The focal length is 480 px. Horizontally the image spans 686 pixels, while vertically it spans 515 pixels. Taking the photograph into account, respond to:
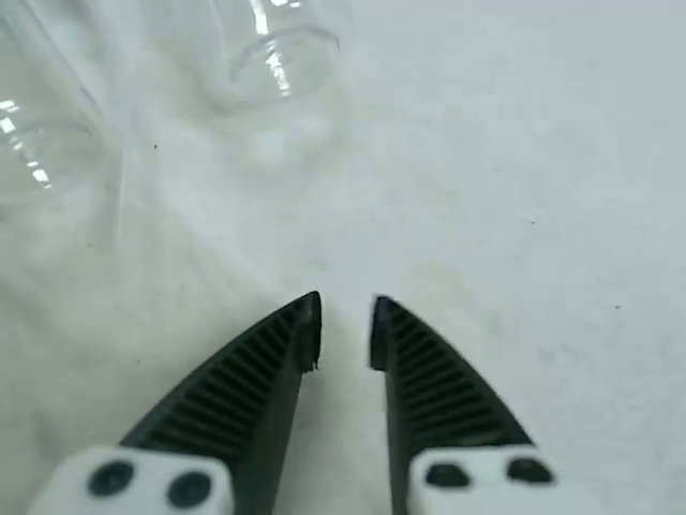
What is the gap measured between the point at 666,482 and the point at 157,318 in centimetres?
16.8

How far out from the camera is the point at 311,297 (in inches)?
5.21

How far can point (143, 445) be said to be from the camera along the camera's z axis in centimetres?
8.1

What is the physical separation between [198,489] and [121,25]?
0.521ft

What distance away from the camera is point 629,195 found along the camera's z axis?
16.8cm

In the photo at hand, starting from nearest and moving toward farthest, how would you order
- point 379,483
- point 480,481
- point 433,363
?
1. point 480,481
2. point 433,363
3. point 379,483

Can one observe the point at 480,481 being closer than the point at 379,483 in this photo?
Yes

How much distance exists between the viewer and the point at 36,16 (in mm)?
166

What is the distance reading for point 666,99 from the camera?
0.175 m

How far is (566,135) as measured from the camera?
0.171 meters

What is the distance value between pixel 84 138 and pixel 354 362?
0.115m

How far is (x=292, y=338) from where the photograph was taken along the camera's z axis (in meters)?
0.118

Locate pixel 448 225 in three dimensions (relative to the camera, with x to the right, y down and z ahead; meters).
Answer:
(0.032, -0.011, 0.163)

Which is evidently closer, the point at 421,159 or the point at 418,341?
the point at 418,341

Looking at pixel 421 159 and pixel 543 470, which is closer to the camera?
pixel 543 470

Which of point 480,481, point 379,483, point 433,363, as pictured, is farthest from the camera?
point 379,483

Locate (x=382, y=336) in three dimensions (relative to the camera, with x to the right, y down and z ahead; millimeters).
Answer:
(7, 20, 122)

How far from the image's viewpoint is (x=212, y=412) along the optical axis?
0.092m

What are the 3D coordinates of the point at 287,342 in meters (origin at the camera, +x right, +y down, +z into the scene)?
(-0.016, 0.020, 0.116)

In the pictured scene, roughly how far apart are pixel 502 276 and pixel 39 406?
15.2cm

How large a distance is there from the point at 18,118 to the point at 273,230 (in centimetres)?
9.3

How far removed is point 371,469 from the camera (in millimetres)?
148

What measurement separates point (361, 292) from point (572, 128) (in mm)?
95
